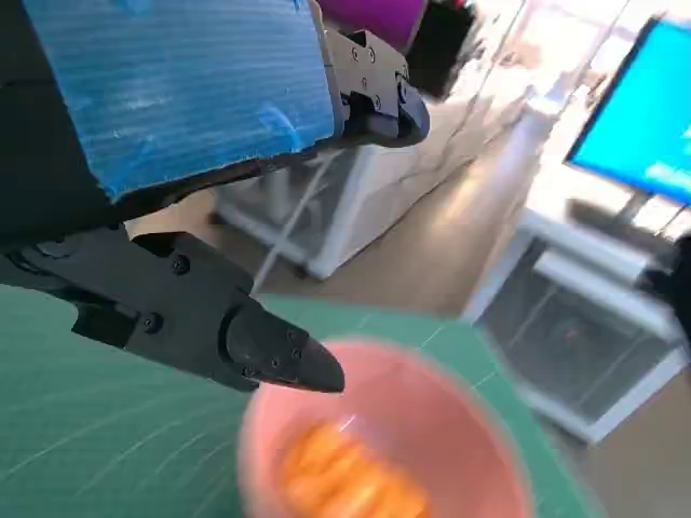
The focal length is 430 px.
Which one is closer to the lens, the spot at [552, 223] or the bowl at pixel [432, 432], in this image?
The bowl at pixel [432, 432].
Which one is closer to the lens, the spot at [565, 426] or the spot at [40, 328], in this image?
The spot at [40, 328].
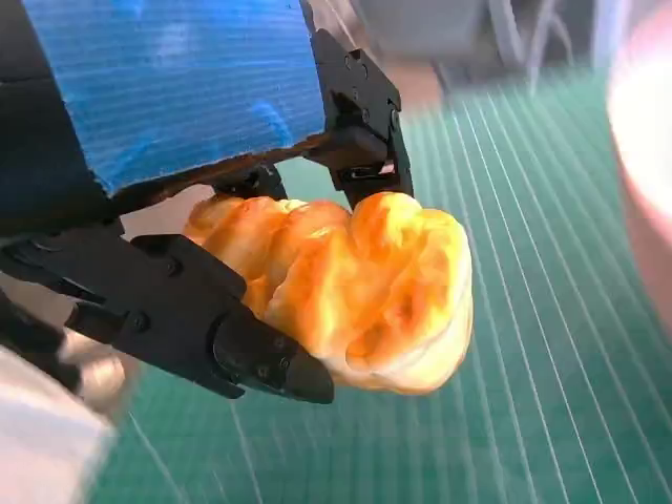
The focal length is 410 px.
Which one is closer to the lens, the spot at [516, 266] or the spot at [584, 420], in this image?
The spot at [584, 420].
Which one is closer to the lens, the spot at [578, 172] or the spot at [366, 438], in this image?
The spot at [366, 438].
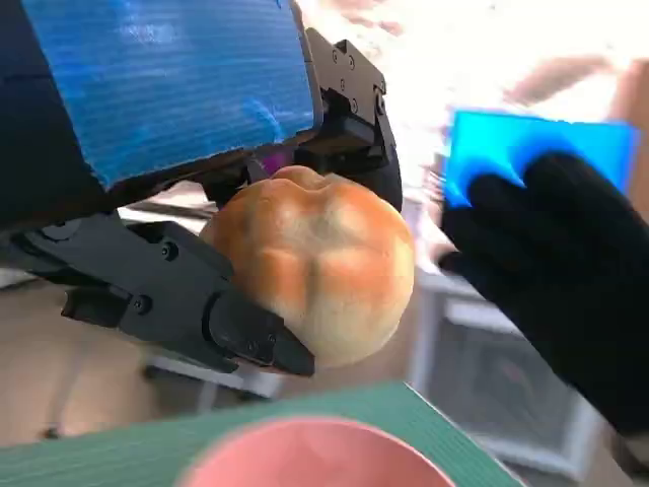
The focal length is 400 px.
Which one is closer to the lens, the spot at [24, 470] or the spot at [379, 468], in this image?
The spot at [379, 468].
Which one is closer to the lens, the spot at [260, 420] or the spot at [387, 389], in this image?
The spot at [260, 420].
